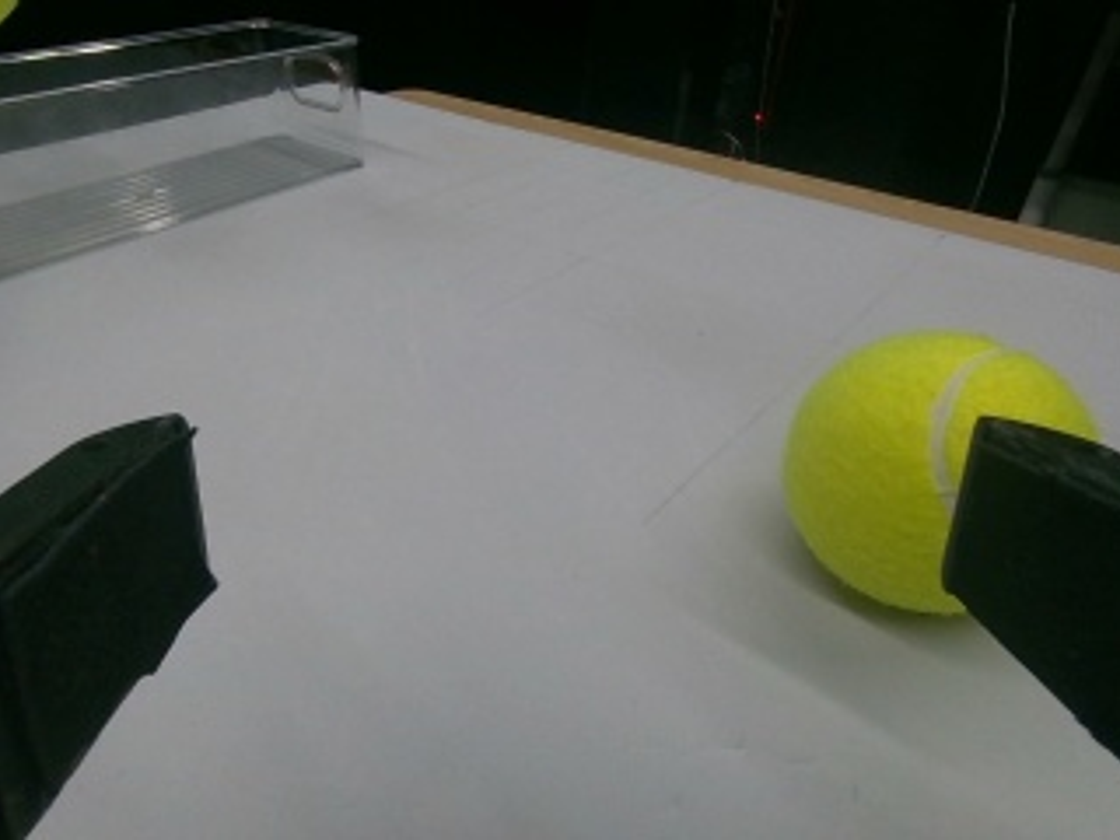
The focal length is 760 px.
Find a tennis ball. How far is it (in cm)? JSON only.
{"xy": [890, 411], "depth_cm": 15.9}
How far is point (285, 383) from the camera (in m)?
0.27
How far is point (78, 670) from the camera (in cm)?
6.4
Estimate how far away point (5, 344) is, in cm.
29.2
